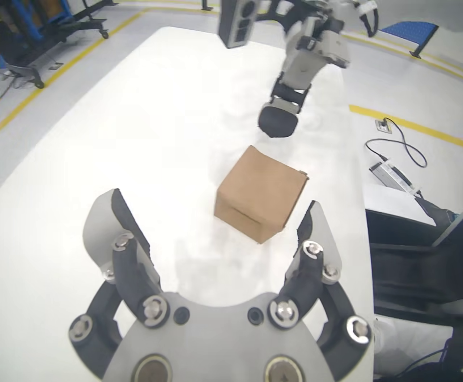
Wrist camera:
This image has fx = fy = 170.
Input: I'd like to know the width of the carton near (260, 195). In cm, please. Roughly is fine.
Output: 8 cm
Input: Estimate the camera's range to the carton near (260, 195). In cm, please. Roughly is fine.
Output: 19 cm
